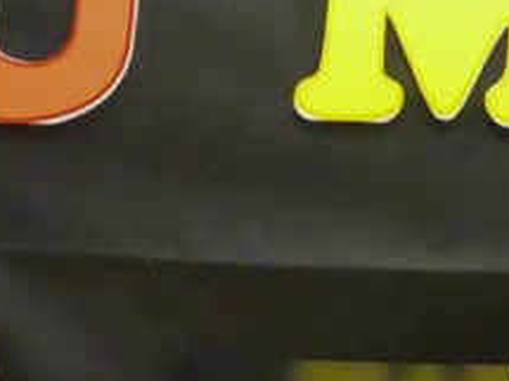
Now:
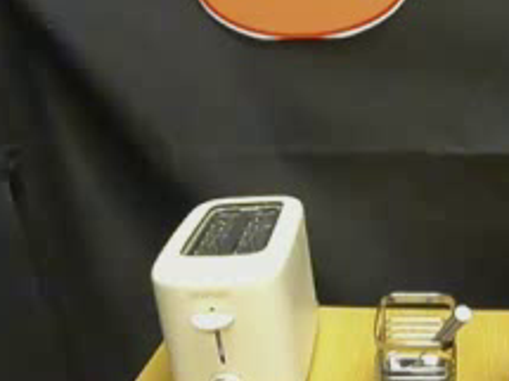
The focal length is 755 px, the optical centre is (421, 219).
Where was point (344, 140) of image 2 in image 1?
[55, 239]
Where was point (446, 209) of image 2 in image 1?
[154, 321]
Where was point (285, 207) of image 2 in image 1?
out of view
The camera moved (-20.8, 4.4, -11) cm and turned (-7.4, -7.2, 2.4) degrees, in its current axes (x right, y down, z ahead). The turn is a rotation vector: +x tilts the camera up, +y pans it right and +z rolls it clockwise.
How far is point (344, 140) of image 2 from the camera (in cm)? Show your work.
Same point in image 1: (55, 239)
Lens distortion: too large to triangulate
Depth ≈ 86.7 cm
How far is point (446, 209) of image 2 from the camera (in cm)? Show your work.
Same point in image 1: (154, 321)
Lens distortion: too large to triangulate
Depth ≈ 89.6 cm
